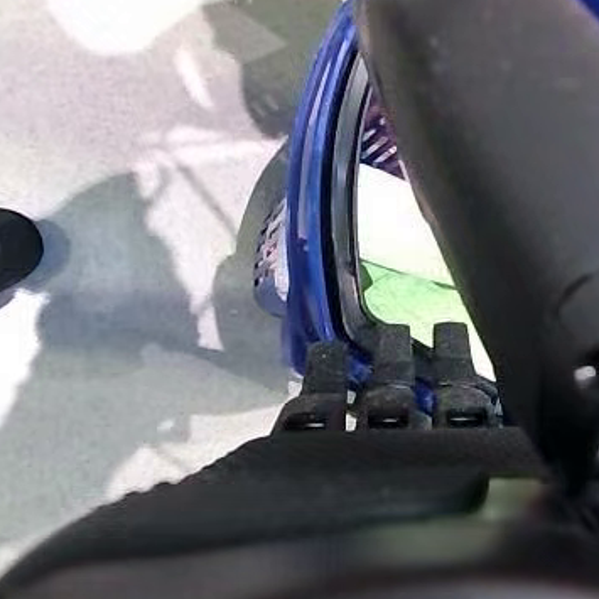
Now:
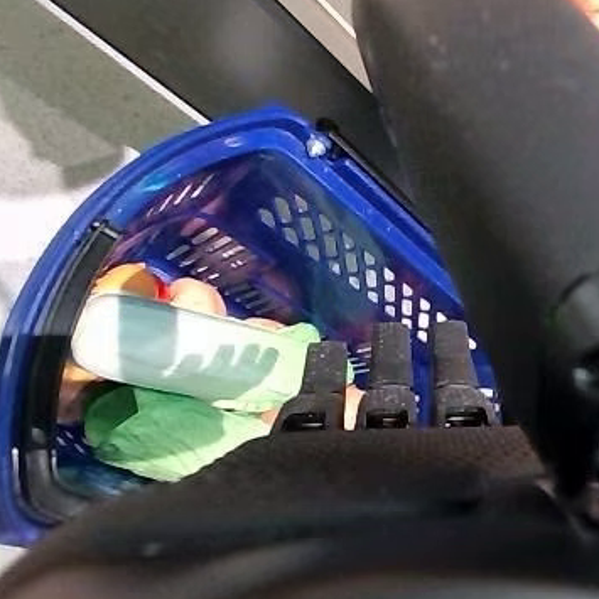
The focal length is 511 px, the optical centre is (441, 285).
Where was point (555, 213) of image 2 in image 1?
on the gripper
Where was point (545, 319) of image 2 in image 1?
on the gripper
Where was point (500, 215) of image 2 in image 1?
on the gripper
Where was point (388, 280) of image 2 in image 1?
out of view
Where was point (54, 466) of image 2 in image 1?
[356, 298]
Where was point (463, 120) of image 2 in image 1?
on the gripper
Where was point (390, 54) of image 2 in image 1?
on the gripper
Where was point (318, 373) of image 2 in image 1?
on the gripper
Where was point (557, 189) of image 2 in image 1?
on the gripper
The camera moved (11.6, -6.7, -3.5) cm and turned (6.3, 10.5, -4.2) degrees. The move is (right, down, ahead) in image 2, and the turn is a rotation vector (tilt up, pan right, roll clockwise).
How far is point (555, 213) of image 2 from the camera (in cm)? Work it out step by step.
Same point in image 1: it moves with the camera, so can't triangulate
Depth ≈ 6.0 cm
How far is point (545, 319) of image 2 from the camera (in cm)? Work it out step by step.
Same point in image 1: it moves with the camera, so can't triangulate
Depth ≈ 5.9 cm
